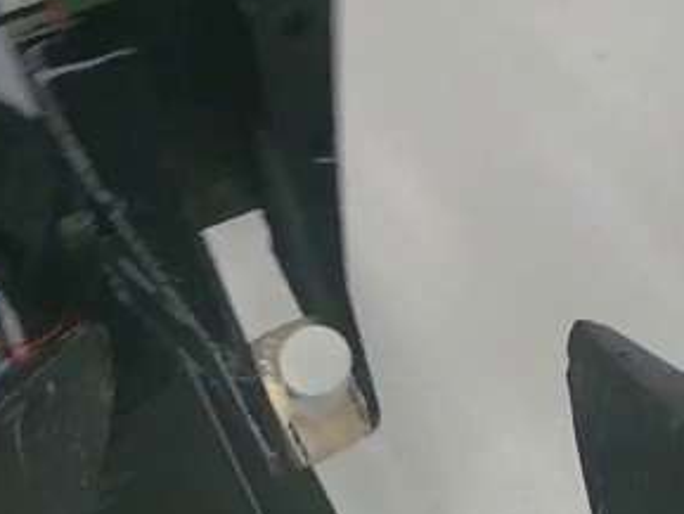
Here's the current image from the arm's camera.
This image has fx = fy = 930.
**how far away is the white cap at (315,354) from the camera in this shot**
Around 204 millimeters.

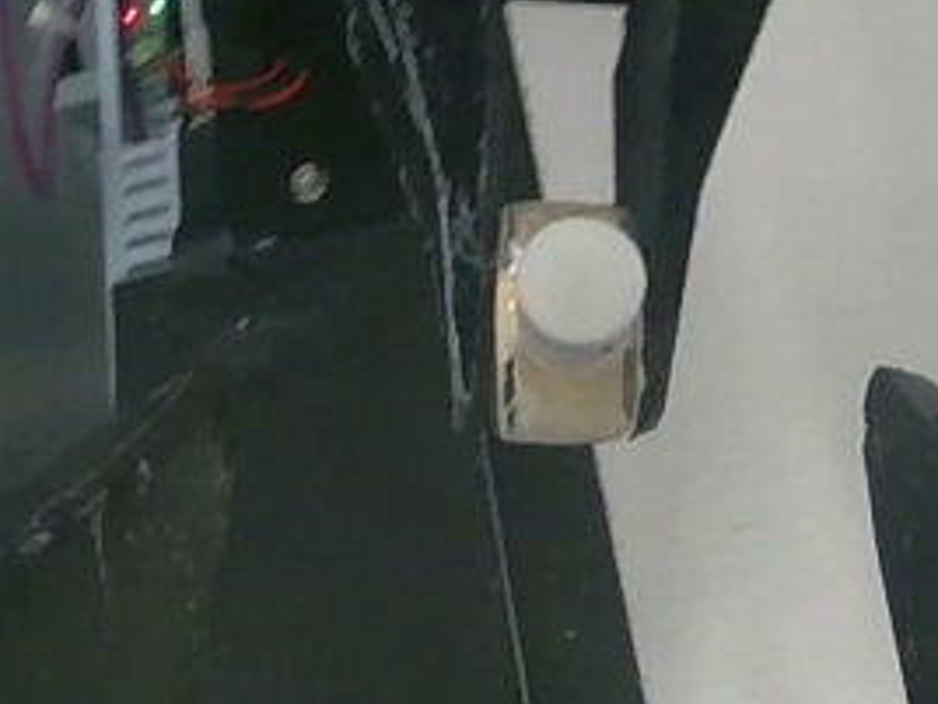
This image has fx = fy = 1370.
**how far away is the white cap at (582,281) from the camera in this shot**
Around 167 millimeters.

